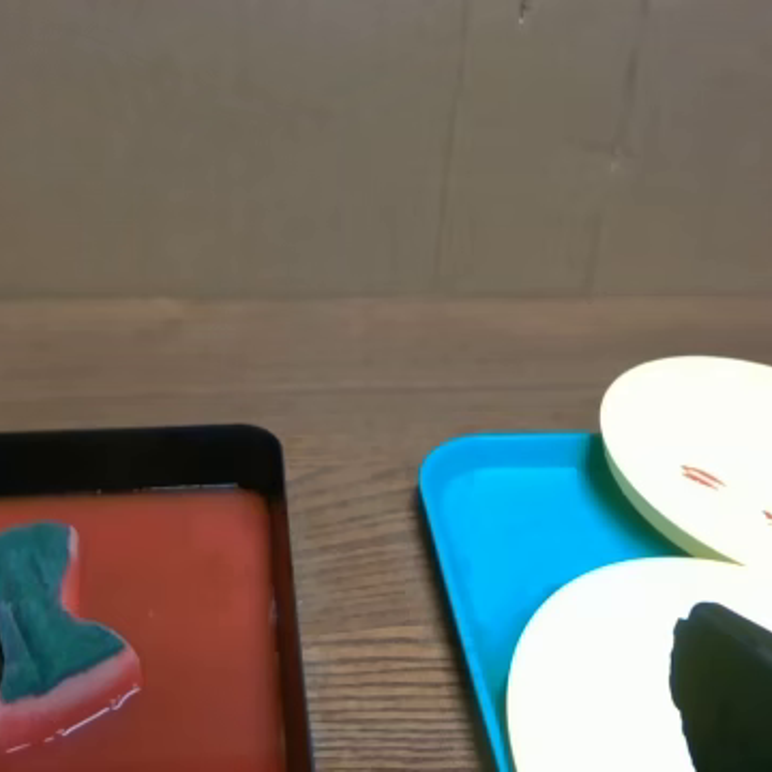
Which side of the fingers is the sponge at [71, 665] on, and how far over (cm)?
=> Left 9.6 centimetres
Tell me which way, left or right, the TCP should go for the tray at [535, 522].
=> Right
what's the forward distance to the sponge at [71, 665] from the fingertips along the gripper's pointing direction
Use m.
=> 0.109 metres
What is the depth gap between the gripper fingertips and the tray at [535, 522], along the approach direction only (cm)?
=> 22.7 centimetres
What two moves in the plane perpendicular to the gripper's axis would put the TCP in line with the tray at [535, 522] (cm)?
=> Right 10.3 centimetres, then down 15.2 centimetres
